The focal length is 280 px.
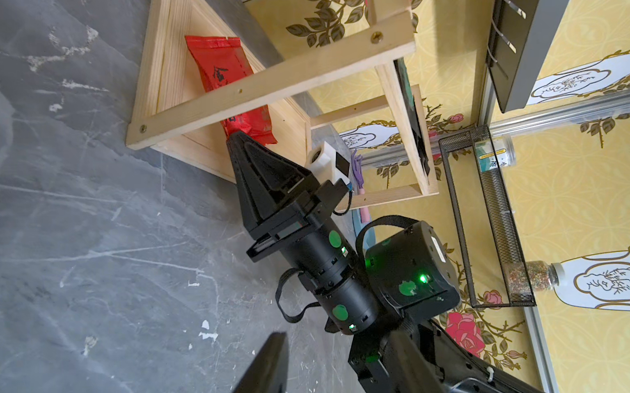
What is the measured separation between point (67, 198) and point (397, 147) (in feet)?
2.839

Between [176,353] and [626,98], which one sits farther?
[626,98]

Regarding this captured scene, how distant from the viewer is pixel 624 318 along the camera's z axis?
592 mm

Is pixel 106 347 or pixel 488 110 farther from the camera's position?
pixel 488 110

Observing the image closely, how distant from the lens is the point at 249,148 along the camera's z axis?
257 mm

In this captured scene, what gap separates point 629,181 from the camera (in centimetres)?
64.9

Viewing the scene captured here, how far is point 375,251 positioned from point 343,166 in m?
0.115

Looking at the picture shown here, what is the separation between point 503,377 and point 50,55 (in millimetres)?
441

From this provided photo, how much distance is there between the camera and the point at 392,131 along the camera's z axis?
84.3 centimetres

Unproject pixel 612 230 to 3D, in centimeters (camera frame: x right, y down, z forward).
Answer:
(75.0, 8.1, 64.0)

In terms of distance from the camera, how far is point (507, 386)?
24.7 cm

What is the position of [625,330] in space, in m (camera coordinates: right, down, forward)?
(0.715, 0.289, 0.586)

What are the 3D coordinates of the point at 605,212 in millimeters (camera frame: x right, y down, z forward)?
(749, 38, 655)

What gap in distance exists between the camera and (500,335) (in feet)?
2.256

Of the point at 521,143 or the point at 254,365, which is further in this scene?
the point at 521,143

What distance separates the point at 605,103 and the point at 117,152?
1.085 metres

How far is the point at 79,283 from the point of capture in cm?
19.3

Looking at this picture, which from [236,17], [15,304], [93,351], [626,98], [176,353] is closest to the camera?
[15,304]

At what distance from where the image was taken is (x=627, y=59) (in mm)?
586

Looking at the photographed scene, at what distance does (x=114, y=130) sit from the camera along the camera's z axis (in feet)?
0.748

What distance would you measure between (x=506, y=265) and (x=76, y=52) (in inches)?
31.26

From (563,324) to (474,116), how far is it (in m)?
0.553

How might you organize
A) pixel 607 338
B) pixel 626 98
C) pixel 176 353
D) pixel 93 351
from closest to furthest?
pixel 93 351 < pixel 176 353 < pixel 607 338 < pixel 626 98
